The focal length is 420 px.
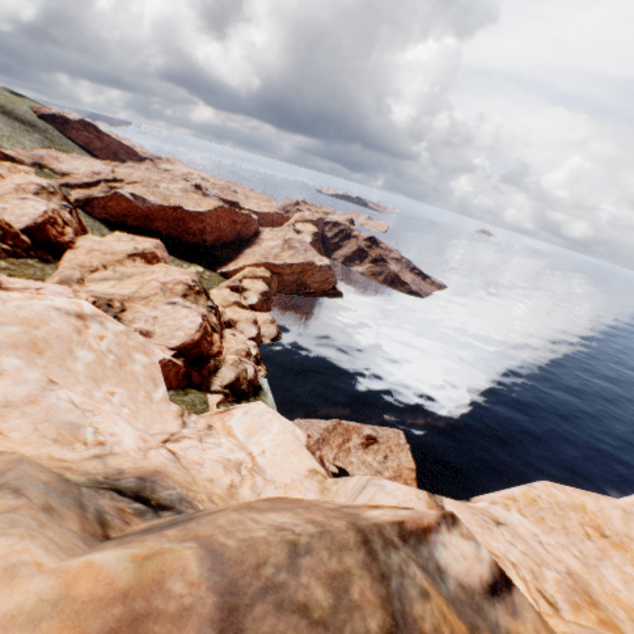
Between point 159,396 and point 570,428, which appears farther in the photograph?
point 570,428

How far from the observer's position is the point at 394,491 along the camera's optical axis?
1048cm

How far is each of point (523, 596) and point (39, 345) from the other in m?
13.0

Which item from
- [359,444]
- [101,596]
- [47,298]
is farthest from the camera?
[359,444]

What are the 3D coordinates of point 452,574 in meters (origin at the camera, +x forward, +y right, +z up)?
(4.59, 1.50, -2.89)

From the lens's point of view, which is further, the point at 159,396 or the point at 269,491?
the point at 159,396

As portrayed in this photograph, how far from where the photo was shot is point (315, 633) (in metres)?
3.24

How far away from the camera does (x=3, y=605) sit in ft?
9.47

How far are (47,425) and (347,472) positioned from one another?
36054mm

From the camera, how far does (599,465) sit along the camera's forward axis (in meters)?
58.6

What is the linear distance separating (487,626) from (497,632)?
0.43 ft

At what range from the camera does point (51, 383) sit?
10476 mm

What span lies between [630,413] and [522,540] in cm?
8689

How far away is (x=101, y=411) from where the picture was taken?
10610mm

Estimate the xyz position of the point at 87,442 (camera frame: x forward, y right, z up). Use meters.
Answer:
(9.23, -5.46, -2.98)

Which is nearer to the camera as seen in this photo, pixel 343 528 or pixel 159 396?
pixel 343 528

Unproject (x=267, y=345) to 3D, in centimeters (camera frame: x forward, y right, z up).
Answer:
(6146, -748, -443)

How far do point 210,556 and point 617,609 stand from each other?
10.4 meters

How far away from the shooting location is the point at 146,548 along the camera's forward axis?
3.77 m

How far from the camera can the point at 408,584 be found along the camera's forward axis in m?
4.02

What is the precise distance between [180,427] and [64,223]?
168ft

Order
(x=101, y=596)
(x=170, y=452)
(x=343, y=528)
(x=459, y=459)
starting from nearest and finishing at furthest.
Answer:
(x=101, y=596) < (x=343, y=528) < (x=170, y=452) < (x=459, y=459)

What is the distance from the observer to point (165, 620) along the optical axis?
121 inches
